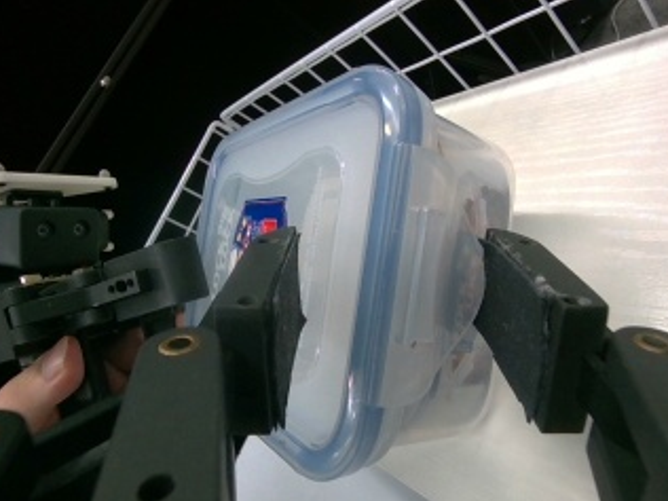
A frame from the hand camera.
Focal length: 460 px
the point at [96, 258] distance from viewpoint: 244 mm
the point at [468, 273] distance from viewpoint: 98 mm
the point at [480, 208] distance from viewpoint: 105 mm
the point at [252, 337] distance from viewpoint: 71 mm
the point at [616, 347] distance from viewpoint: 65 mm
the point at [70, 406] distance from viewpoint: 199 mm
